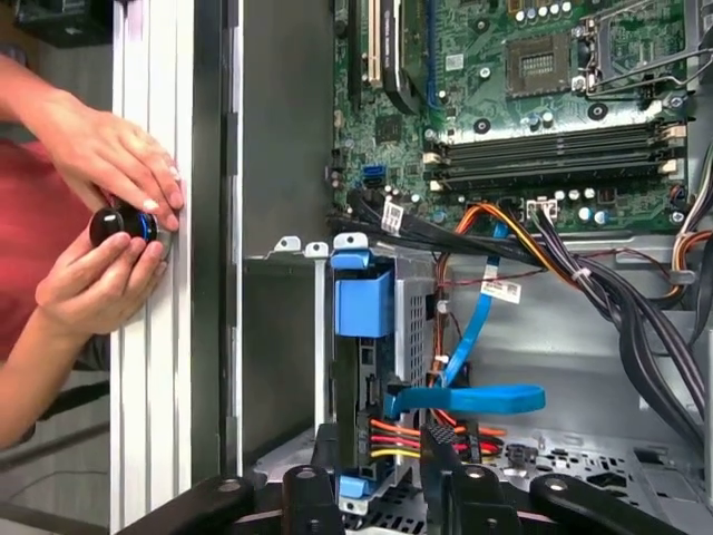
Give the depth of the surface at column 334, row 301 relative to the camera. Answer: Approximately 21.3 centimeters.
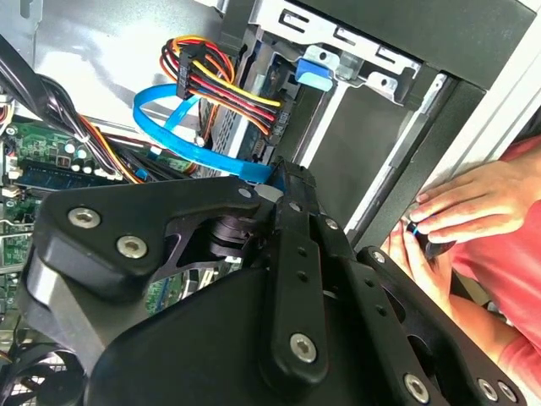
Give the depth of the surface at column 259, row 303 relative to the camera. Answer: Approximately 7.8 centimeters.
